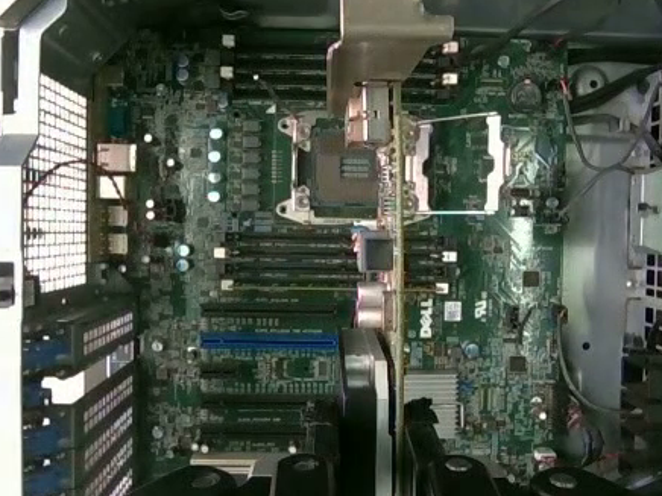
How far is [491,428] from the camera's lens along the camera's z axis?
1.346 ft

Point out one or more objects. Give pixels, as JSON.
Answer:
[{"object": "gpu", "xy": [377, 252]}]

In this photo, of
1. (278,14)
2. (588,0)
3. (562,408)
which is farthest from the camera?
(562,408)

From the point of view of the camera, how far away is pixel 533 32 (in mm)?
387

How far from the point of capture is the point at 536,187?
0.40 meters

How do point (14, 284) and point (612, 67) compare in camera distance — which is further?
point (612, 67)

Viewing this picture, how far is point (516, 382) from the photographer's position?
1.346ft

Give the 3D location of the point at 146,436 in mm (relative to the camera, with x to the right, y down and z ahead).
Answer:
(-126, 128, 408)

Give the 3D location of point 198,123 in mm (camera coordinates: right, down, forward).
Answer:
(-89, -83, 399)

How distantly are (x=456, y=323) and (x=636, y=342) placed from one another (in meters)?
0.14

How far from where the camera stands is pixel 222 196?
400mm

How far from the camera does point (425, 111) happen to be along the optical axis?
40.0 cm

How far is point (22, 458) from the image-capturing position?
254 millimetres

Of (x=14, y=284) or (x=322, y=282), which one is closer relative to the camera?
(x=14, y=284)

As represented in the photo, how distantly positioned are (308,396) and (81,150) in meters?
0.21

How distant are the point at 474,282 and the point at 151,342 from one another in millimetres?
223

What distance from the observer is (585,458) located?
16.17 inches

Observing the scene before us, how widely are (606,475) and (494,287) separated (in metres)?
0.15
